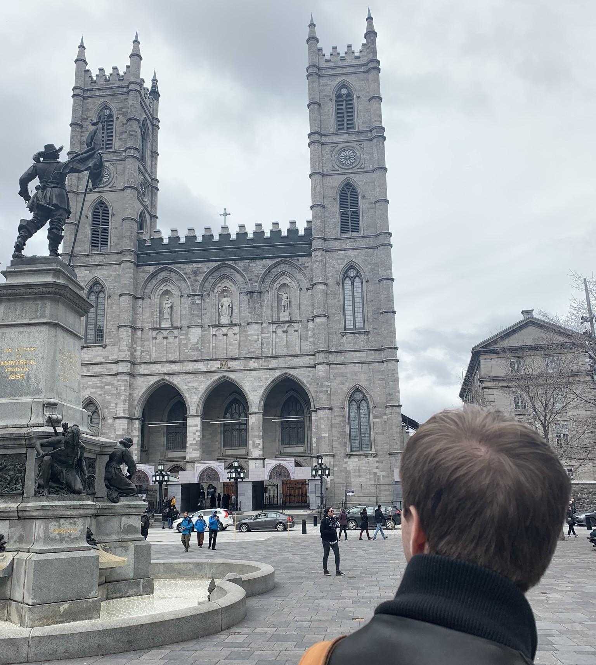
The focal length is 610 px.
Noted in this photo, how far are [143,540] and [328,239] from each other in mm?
37315

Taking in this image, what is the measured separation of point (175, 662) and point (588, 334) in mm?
17768

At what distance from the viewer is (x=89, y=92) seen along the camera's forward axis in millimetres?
51062

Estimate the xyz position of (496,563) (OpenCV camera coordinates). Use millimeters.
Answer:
(405, 473, 1251)

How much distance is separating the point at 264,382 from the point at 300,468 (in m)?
6.46

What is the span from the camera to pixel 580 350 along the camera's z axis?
2366 centimetres

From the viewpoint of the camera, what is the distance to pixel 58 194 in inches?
402

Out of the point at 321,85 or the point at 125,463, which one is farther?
the point at 321,85

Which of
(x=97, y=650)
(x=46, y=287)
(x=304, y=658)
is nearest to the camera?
(x=304, y=658)

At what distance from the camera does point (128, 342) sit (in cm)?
4375

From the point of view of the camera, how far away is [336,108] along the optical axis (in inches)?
1925

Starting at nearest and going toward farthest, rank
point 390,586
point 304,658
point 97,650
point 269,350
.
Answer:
point 304,658 < point 97,650 < point 390,586 < point 269,350

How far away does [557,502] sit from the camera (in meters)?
1.30

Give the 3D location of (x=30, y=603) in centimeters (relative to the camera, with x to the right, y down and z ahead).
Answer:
(-303, 307, 692)

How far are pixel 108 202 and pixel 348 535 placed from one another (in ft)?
109

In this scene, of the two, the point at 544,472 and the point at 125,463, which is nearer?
the point at 544,472

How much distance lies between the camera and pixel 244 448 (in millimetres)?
44875

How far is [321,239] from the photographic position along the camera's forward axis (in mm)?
44844

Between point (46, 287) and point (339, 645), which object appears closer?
point (339, 645)

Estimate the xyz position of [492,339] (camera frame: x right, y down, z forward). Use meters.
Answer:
(15.30, 0.56, 48.03)

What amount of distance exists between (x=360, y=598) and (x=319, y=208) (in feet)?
124

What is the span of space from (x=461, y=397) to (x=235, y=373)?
22.3m

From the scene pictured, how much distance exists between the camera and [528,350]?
4075 centimetres
